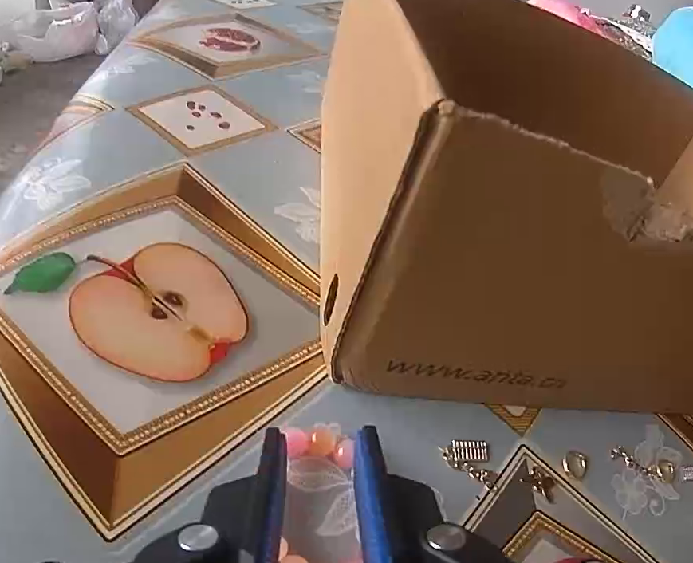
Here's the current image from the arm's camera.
**Question:** I want to know how far the tabletop at (57,420) is from the camera.
**Answer:** about 5 inches

**Question:** How much distance lies between the cardboard box at (552,271) and the tabletop at (57,420), point to point?
**Answer:** about 6 inches

**Question:** Order point (323,513) and point (515,421) by distance to the camera: which is closest?
**Answer:** point (323,513)

**Question:** depth from camera for the cardboard box at (552,271)
**Answer:** about 5 inches

**Question:** Next: point (321,96) or point (116,360), which is closer to the camera?
**Answer:** point (116,360)

**Question:** Please determine how far apart point (5,83) and point (481,128) are.
**Answer:** about 62 inches

